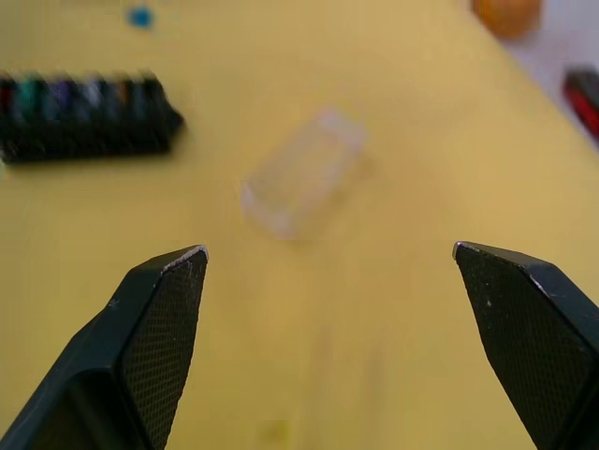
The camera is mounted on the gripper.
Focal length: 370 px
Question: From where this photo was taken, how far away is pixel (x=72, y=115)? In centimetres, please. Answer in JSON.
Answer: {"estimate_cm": 20.0}

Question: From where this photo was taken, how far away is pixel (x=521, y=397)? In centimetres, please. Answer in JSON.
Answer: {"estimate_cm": 7.3}

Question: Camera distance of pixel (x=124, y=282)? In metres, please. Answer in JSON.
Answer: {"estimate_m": 0.070}

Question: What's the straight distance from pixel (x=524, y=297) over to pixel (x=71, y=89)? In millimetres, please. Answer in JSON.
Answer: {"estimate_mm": 240}

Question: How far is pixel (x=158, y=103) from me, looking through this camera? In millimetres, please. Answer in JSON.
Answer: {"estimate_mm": 215}

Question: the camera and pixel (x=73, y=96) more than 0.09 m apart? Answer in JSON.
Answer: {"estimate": true}

